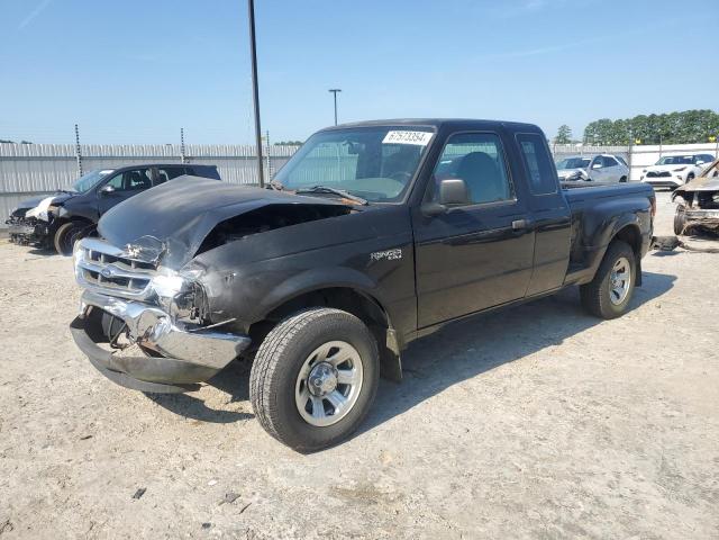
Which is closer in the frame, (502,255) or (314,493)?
(314,493)

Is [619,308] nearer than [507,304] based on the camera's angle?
No

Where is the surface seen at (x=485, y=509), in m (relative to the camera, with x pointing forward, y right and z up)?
(2.76, 0.63, -1.20)

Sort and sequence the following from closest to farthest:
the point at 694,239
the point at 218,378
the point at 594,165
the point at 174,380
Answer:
the point at 174,380
the point at 218,378
the point at 694,239
the point at 594,165

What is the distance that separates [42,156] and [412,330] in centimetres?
1664

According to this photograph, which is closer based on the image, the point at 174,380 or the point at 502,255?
the point at 174,380

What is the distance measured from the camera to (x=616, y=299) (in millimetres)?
5965

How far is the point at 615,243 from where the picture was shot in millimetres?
5832

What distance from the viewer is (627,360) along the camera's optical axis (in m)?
4.72

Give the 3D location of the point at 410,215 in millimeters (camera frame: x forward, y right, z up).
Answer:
(3699, 343, 366)

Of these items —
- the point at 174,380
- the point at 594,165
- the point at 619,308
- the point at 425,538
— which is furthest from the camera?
the point at 594,165

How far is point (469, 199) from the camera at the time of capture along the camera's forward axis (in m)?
4.00

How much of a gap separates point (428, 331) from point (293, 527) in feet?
5.80

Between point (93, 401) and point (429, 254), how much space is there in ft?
8.62

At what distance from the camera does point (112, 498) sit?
113 inches

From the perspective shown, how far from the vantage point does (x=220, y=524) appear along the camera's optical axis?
2.66 m

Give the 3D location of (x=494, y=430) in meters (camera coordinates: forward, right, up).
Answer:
(3.54, 0.87, -1.03)

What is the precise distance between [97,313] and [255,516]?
1879 mm

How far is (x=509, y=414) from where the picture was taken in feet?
12.3

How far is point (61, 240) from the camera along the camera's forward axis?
1072 centimetres

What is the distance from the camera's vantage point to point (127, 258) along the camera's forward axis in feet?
10.6

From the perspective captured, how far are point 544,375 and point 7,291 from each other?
703 centimetres

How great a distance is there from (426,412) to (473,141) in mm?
2110
